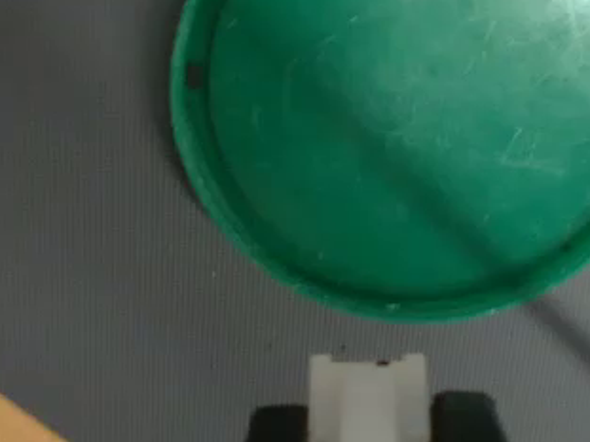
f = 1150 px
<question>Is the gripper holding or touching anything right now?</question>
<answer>Nothing that I can see.</answer>
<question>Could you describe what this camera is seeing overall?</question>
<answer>A round green object with a raised rim and a scuffed surface sits on a grey, finely ribbed surface, partly cut off by the frame. A blurry white and black part, likely the gripper, pokes in at the bottom, and a bit of something tan shows in the lower left corner. A dark shadow falls across the round object and the grey surface.</answer>
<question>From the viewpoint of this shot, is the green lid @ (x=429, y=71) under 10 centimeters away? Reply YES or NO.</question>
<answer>NO.</answer>
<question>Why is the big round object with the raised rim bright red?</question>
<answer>It isn't red; the big round object with the raised rim is green.</answer>
